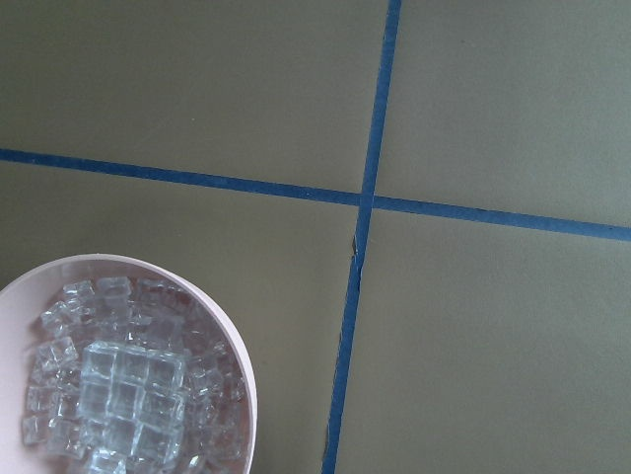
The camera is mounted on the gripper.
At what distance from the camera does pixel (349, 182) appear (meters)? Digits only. 0.367
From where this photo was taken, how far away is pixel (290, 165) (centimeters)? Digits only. 37.2
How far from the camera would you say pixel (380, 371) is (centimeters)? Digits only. 35.9
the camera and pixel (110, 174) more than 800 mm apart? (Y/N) N
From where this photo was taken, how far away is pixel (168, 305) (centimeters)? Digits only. 32.9
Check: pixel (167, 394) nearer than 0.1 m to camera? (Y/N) N
